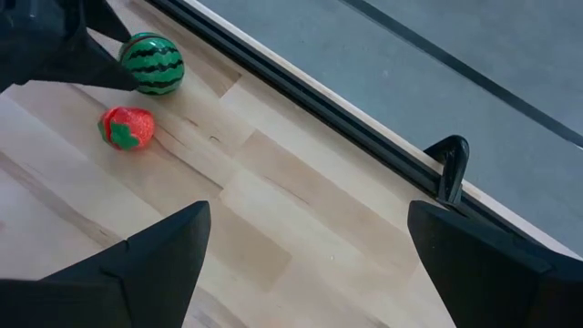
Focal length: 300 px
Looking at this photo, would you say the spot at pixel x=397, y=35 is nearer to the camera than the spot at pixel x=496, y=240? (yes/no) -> no
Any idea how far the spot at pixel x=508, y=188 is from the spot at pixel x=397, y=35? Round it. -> 3 ft
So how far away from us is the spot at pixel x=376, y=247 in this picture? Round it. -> 1 ft
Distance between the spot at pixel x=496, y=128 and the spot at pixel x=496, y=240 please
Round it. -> 5 ft
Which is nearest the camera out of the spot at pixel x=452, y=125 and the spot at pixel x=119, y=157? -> the spot at pixel x=119, y=157
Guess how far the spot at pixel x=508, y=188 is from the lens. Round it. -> 4 ft
